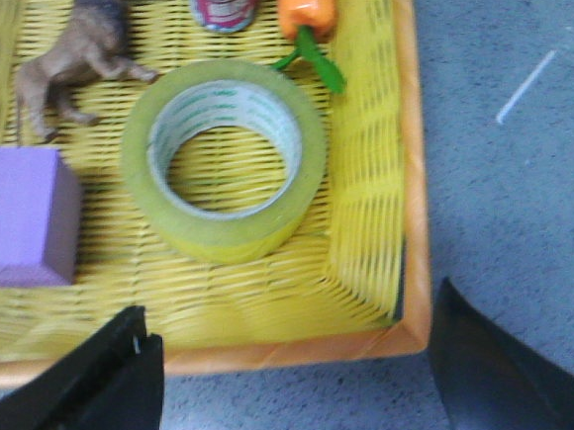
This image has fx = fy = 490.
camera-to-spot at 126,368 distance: 9.6 cm.
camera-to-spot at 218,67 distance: 28.1 cm.
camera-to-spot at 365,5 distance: 31.1 cm.
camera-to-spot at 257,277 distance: 29.5 cm.
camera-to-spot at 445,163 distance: 33.6 cm.
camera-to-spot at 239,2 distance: 32.1 cm.
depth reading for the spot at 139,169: 25.8 cm.
